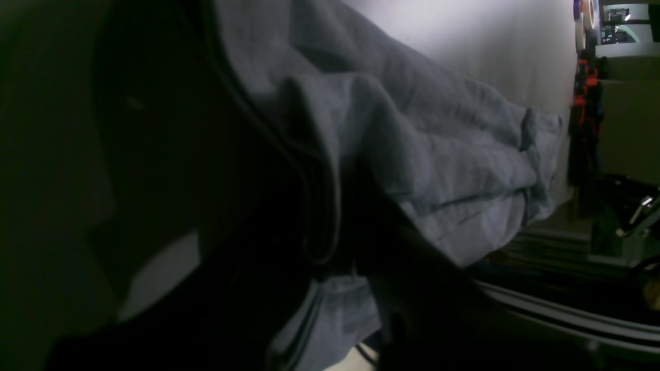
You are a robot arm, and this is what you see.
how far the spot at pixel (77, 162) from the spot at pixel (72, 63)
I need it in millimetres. ~29 mm
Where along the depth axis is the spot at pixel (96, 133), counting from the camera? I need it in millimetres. Roughly 84 mm from the viewpoint.
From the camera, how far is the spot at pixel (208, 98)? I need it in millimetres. 104 mm from the camera.
